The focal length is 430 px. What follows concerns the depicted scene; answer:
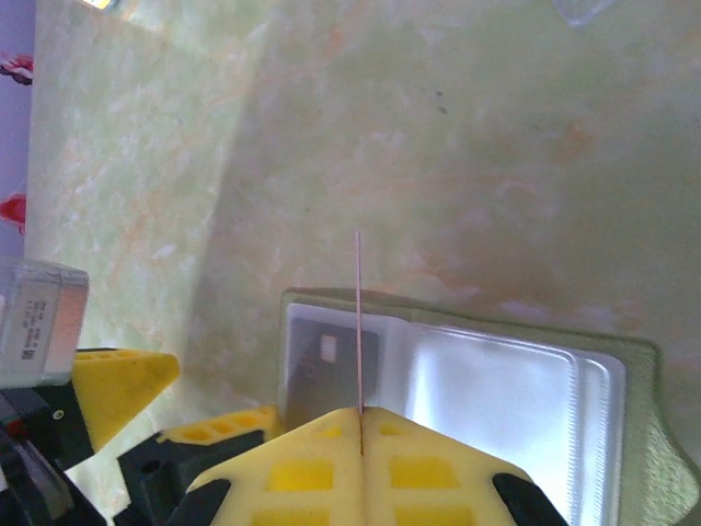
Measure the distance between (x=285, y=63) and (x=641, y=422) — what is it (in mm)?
216

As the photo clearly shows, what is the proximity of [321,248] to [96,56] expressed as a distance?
1.034 ft

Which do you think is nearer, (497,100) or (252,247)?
(497,100)

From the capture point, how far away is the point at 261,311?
0.742 feet

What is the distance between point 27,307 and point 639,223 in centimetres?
20.0

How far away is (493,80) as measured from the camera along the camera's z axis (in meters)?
0.15

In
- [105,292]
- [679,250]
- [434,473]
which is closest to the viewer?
[434,473]

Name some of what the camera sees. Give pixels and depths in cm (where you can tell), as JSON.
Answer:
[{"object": "credit card", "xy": [359, 318]}, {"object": "card holder", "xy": [655, 437], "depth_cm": 12.2}]

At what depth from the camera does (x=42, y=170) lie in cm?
43.9

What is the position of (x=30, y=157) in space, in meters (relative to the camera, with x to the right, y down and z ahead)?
(-0.356, -0.117, 0.465)

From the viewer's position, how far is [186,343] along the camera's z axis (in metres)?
0.27

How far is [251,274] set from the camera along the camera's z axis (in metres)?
0.23

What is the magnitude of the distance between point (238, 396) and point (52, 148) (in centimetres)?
36.0

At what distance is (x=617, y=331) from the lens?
129mm

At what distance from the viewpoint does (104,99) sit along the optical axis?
13.92 inches

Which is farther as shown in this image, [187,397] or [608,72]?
[187,397]

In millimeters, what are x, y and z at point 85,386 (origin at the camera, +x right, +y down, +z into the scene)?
(-142, 65, 225)

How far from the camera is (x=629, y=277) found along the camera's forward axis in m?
0.13
